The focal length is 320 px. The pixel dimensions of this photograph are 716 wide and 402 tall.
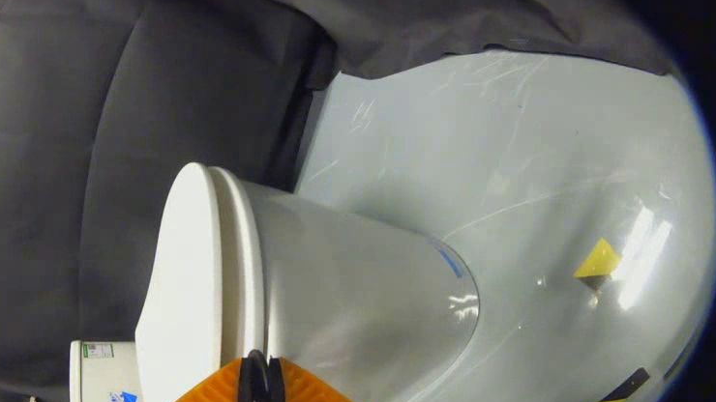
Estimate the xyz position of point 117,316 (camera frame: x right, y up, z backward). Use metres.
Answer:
(-0.693, -0.391, -0.678)

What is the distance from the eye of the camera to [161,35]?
48.2cm

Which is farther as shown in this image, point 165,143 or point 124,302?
point 124,302

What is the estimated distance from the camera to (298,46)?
69.1 cm

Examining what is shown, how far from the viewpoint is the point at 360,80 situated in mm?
680

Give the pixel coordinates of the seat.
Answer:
(247, 270)

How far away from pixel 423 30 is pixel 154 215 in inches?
30.60

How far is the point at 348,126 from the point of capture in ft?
2.26

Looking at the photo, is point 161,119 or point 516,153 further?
point 161,119

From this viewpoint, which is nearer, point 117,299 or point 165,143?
point 165,143

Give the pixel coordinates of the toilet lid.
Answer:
[182,280]

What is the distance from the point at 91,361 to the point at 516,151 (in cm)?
78.3

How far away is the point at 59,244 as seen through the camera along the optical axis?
50.3 centimetres

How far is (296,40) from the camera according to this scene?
681mm

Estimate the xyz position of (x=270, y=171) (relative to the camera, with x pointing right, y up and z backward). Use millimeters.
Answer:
(-224, 91, -801)

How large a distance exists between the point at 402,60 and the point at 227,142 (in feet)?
1.47

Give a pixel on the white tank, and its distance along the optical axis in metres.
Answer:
(104, 400), 0.281 metres

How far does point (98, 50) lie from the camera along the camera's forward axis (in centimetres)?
40.9

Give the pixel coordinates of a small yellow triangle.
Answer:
(598, 260)

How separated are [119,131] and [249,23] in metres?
0.41

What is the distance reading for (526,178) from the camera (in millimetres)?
375
